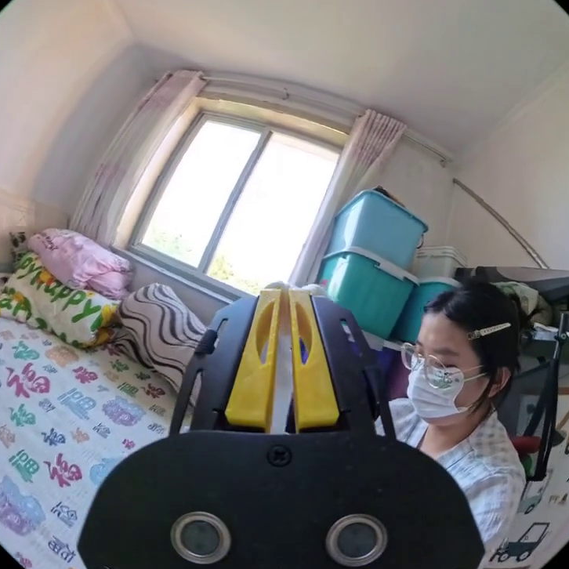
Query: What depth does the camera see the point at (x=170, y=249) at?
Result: Approximately 1.89 meters
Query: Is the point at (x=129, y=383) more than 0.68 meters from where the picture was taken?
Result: Yes
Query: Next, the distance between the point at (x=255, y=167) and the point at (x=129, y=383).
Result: Approximately 1.96 meters
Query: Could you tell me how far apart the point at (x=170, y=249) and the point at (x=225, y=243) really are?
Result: Approximately 0.56 meters
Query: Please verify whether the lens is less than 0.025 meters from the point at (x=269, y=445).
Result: No
